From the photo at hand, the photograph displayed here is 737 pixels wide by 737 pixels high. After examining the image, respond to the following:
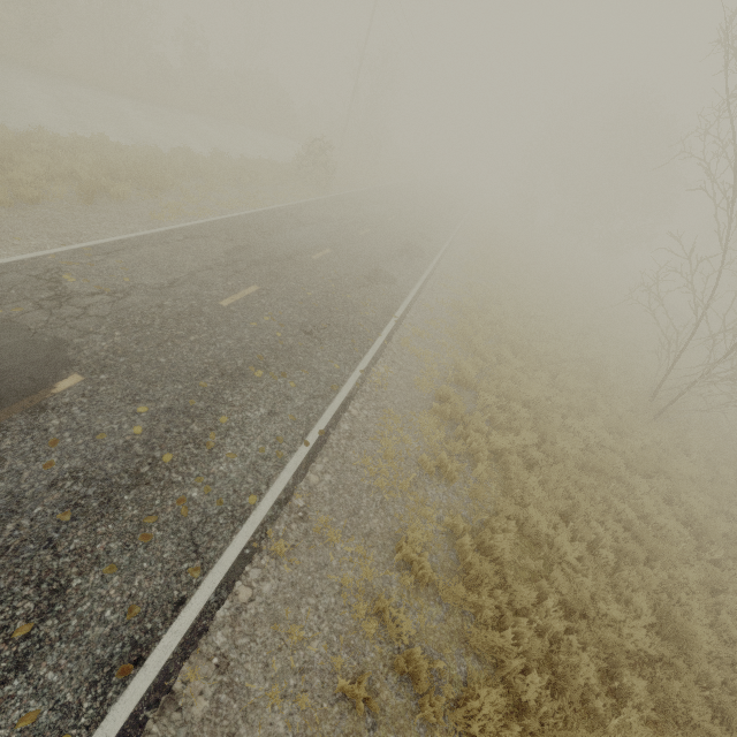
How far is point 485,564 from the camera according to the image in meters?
5.64

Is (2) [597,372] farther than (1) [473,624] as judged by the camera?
Yes

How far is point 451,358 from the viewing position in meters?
11.7

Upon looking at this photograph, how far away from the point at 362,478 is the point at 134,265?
7.44 meters

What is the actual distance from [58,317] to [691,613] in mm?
12978

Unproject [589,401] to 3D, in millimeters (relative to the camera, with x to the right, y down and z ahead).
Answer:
(7532, 1121, 12586)

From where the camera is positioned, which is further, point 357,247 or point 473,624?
point 357,247

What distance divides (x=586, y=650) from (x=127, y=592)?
21.8 feet

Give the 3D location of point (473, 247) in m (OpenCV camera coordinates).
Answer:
(7.39, -8.52, 25.83)

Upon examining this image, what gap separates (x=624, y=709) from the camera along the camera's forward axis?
511cm

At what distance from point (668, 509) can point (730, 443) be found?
343 inches

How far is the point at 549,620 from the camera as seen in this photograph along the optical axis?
5.77 metres

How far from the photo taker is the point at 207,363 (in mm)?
7191

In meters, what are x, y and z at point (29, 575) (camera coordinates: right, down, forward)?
(-3.58, 2.18, 3.89)

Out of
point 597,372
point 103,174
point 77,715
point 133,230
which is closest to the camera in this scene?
point 77,715

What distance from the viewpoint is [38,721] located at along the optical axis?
3215 millimetres

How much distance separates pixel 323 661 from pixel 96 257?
9.43 m

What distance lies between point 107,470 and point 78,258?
5.98 metres

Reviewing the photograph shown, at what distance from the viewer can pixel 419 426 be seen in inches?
336

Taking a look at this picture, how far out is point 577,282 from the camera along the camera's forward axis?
1087 inches

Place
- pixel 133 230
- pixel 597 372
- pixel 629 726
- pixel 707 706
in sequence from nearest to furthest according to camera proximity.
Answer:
pixel 629 726 → pixel 707 706 → pixel 133 230 → pixel 597 372

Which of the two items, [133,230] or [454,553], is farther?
[133,230]
